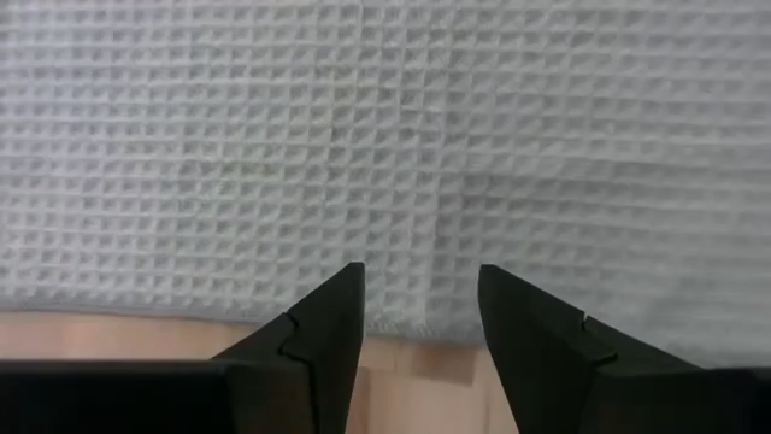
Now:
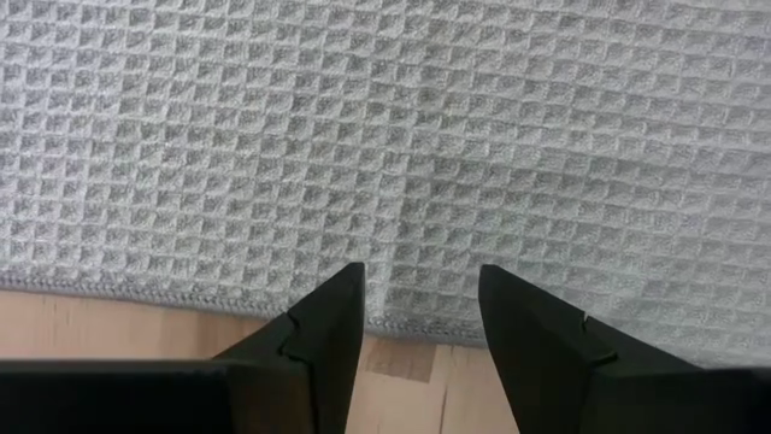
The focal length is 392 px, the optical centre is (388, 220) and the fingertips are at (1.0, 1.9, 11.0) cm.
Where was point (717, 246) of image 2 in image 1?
[750, 241]
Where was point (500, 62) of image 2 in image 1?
[519, 82]
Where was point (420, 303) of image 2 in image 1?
[458, 310]
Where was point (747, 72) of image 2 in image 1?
[763, 70]
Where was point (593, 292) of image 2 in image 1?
[626, 293]
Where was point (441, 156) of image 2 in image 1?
[470, 172]
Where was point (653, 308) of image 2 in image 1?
[688, 306]
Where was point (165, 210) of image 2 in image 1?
[224, 237]
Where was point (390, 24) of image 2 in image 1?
[415, 57]
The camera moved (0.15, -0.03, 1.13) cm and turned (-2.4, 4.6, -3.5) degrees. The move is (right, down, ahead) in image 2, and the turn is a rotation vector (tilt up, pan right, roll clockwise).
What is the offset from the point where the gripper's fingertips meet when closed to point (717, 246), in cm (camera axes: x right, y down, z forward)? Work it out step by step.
Match in image 1: (750, 241)
Lens distortion: small
Without the rotation = (750, 241) rotated by (2.4, -4.6, 3.5) degrees = (694, 243)
Parallax in x = 694 − 717 = -23 px
Pixels from centre = 694 − 388 = 306 px
Depth = (focal length × move right − pixels from centre × move ahead) / parallax = (392 × 0.15 − 306 × 1.13) / (-23) = (58.8 − 345.78) / (-23) = -286.98 / (-23) = 12.5 cm
Right of the camera ≈ 10.7 cm
Down from the camera ≈ 0.8 cm
Offset = (right, down, depth) − fingertips = (10.7, 0.8, 12.5) − (1.0, 1.9, 11.0) = (9.7, -1.1, 1.5) cm
Between the fingers? no
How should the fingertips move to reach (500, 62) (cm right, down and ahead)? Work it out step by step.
Match in image 1: (519, 82)
Lens distortion: small
Without the rotation = (519, 82) rotated by (2.4, -4.6, 3.5) degrees = (495, 74)
Parallax in y = 74 − 62 = 12 px
Pixels from centre = 74 − 220 = -146 px
Depth = (focal length × move down − pixels from centre × move ahead) / parallax = (392 × (-0.03) − (-146) × 1.13) / 12 = (-11.76 − (-164.98)) / 12 = 153.22 / 12 = 12.8 cm
Right of the camera = (x − centre x) × depth / focal length = (500 − 388) × 12.8 / 392 = 3.7 cm
Down from the camera = (y − centre y) × depth / focal length = (62 − 220) × 12.8 / 392 = -5.2 cm
Offset = (right, down, depth) − fingertips = (3.7, -5.2, 12.8) − (1.0, 1.9, 11.0) = (2.7, -7.1, 1.8) cm
Between the fingers? no
